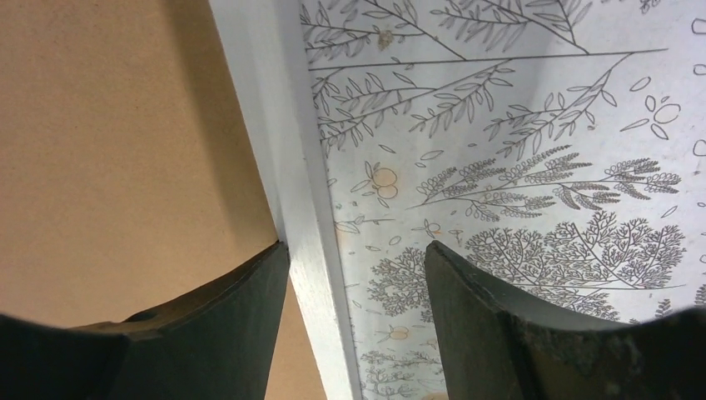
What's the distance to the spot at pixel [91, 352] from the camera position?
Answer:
Depth: 1.8 inches.
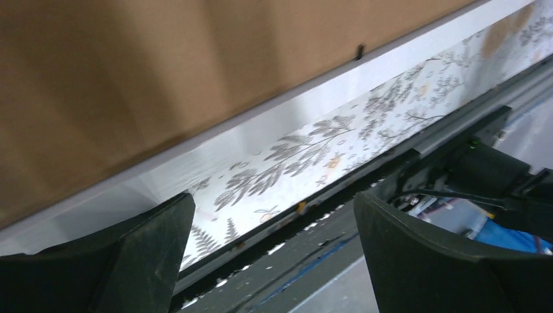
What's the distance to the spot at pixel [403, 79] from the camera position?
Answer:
Depth: 8.1 inches.
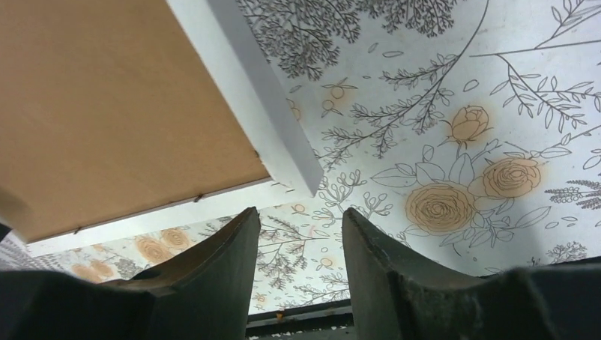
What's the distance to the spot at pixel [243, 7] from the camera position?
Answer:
Depth: 6.3 inches.
